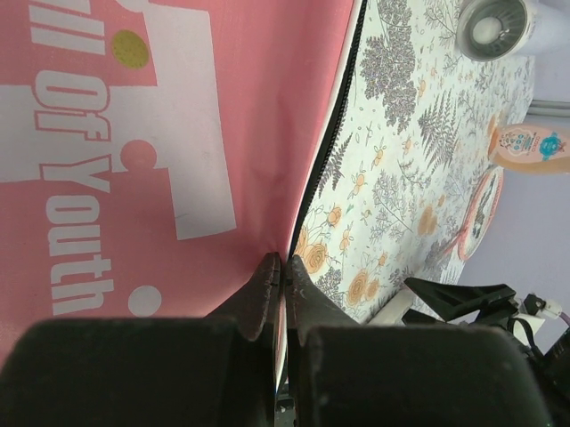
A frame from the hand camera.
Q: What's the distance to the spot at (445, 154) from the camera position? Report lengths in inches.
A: 18.5 in
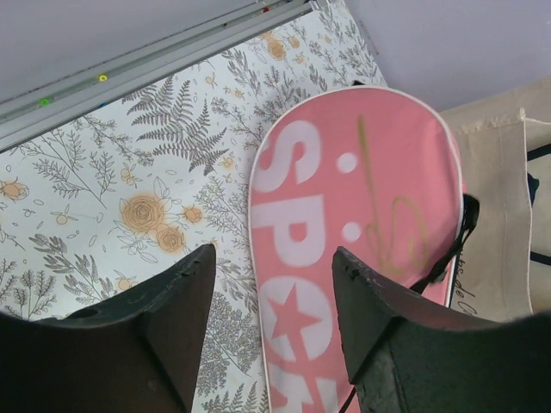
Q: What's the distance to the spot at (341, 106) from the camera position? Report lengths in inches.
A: 14.3 in
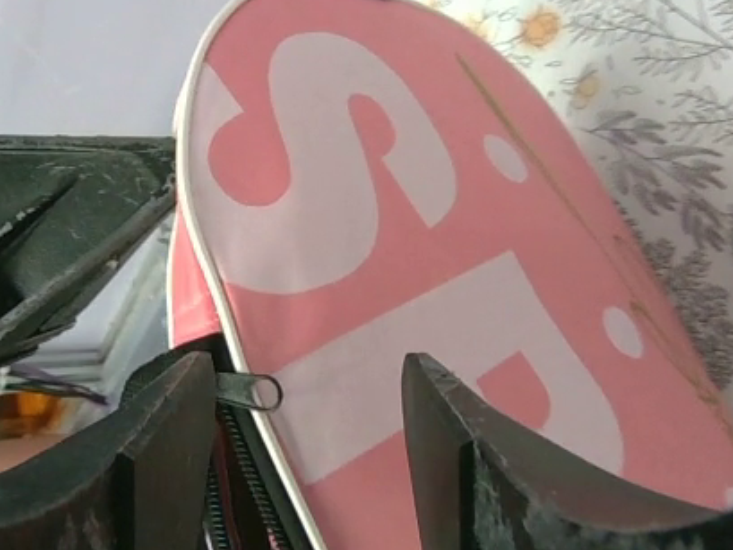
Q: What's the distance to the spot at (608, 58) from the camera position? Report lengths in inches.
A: 13.5 in
